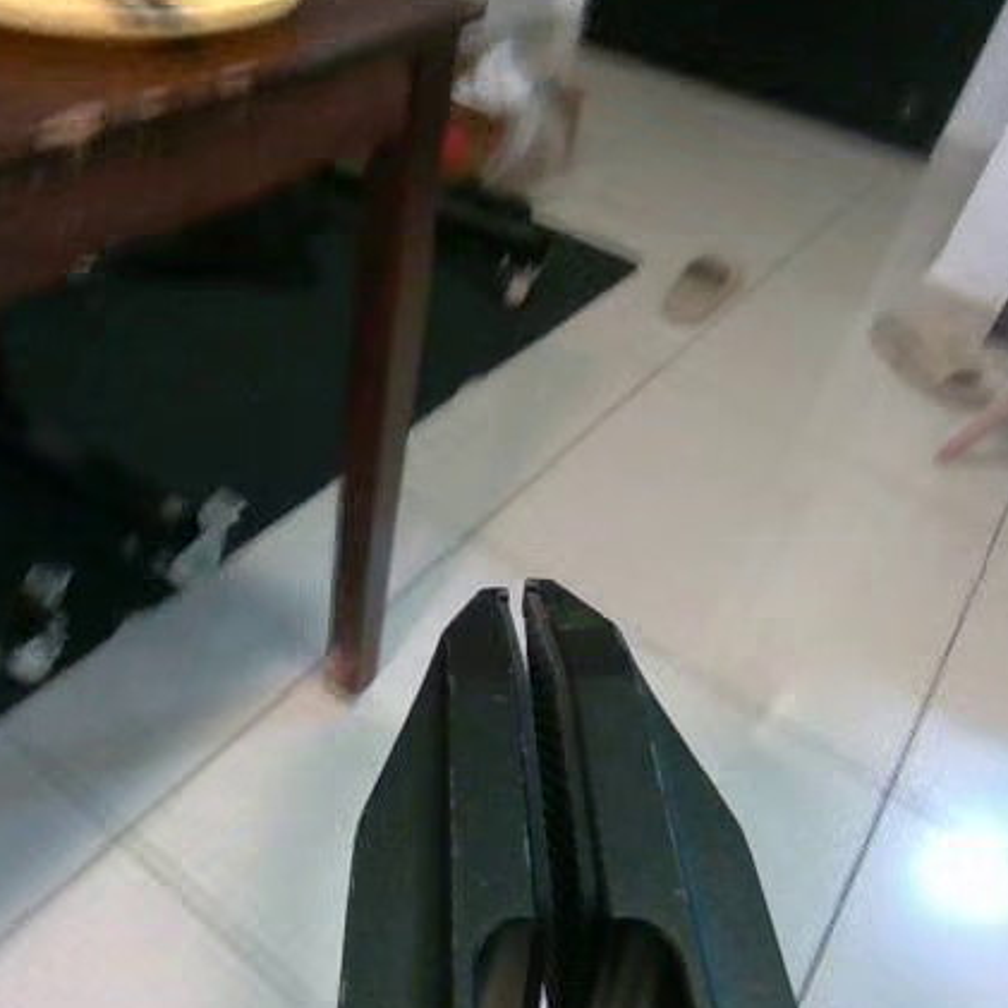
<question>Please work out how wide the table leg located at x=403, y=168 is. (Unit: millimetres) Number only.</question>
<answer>50</answer>
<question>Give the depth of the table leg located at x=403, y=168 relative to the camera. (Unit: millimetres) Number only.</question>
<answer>615</answer>
